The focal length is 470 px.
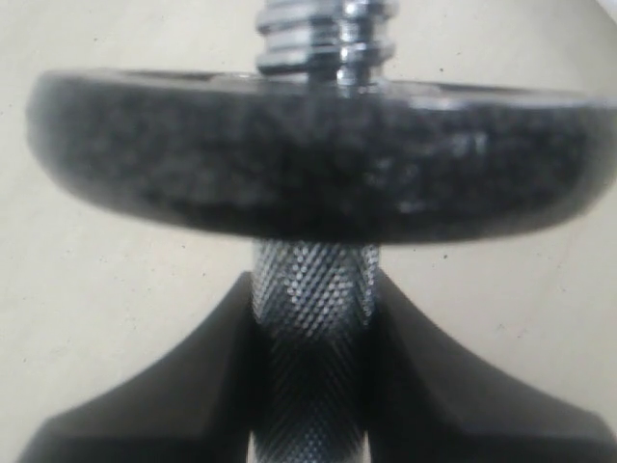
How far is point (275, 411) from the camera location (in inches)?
3.79

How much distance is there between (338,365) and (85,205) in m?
0.24

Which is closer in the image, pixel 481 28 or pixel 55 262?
pixel 481 28

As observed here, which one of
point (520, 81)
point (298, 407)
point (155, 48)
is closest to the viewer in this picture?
point (298, 407)

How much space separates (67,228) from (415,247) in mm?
205

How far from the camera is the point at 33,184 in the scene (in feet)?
1.01

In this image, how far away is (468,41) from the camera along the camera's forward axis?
245 millimetres

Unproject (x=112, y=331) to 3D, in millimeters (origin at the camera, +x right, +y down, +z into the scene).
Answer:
(-103, 64, 254)

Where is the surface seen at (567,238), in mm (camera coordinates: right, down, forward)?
(109, 12, 200)

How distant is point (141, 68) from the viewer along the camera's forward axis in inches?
12.41

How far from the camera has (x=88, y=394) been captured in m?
0.25

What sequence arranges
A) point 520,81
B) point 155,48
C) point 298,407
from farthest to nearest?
point 155,48
point 520,81
point 298,407

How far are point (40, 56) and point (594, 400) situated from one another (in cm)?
39.3

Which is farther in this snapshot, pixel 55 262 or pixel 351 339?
pixel 55 262

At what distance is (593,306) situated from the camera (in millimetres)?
189

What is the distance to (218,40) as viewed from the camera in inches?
11.90

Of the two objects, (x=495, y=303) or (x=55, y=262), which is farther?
(x=55, y=262)

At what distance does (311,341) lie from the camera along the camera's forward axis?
9.2 cm

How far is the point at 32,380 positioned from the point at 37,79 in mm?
206

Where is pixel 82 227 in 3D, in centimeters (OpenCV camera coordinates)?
(-13.3, 1.0, 28.4)

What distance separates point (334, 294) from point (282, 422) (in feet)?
0.09

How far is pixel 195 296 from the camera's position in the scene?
0.24 m

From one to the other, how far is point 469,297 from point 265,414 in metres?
0.13
